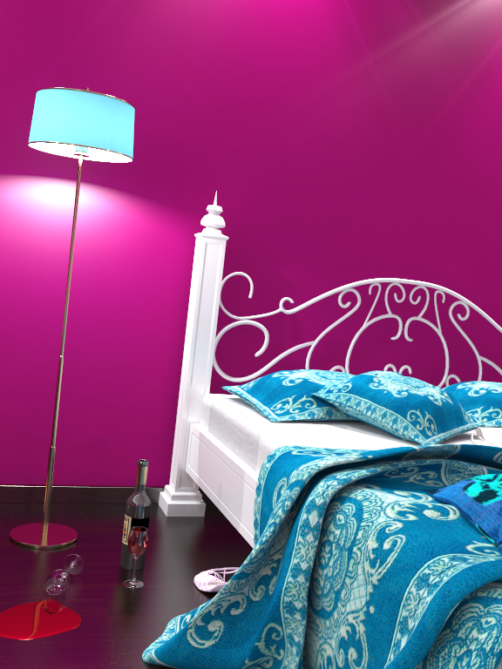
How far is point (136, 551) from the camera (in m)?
2.055
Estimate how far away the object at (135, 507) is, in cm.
220.7
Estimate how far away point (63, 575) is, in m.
2.001
